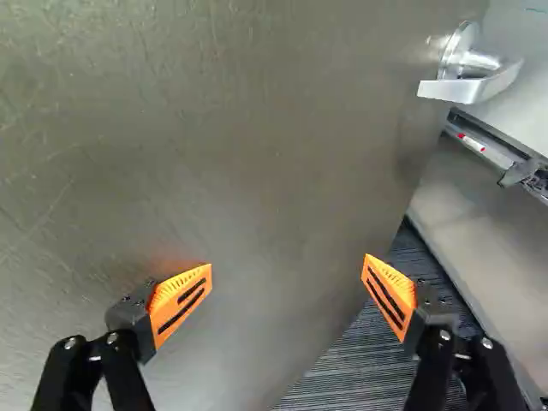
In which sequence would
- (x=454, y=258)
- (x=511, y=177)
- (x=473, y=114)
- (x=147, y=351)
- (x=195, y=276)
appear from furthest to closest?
1. (x=454, y=258)
2. (x=473, y=114)
3. (x=511, y=177)
4. (x=195, y=276)
5. (x=147, y=351)

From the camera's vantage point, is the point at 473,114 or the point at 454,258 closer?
the point at 473,114

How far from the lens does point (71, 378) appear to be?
0.080m

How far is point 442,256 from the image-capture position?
1.083 m

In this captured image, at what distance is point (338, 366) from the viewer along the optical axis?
0.842m

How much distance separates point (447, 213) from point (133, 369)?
54.88 inches

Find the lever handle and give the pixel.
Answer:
(467,87)

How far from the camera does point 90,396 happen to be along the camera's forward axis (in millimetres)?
87

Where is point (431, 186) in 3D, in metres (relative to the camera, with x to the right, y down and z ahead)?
(0.889, -0.167, 1.209)

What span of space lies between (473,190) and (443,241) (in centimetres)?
30.9

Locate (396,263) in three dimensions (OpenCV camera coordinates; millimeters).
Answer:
(646, 278, 1153)

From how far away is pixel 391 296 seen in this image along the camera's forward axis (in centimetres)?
13.6

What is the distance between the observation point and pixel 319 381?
0.814 m

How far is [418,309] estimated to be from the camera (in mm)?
115

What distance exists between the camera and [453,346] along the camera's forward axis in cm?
9.8

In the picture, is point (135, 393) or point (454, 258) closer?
point (135, 393)

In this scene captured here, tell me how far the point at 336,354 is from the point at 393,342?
0.253 m

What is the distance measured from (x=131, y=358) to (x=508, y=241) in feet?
3.937
